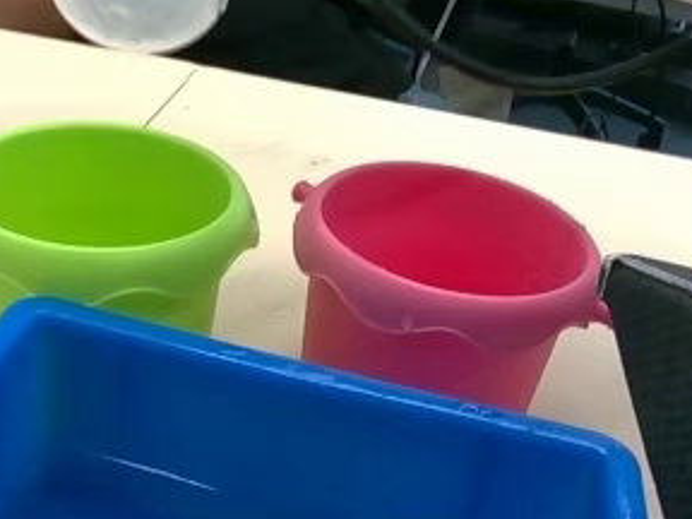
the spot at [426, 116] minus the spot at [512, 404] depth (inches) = 14.3
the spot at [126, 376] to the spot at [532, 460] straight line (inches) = 4.9
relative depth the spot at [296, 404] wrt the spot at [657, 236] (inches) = -11.9
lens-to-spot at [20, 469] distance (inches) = 11.6
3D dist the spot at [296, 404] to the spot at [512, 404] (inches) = 4.2
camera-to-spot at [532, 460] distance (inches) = 11.0
